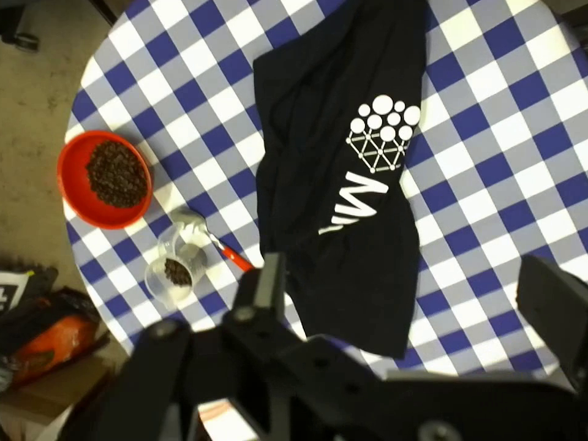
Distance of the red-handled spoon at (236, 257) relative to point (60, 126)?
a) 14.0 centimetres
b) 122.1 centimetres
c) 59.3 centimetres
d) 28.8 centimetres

b)

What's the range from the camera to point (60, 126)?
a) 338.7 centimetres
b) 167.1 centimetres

b)

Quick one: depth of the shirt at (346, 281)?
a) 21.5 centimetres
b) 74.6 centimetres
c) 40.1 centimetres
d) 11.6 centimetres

b)

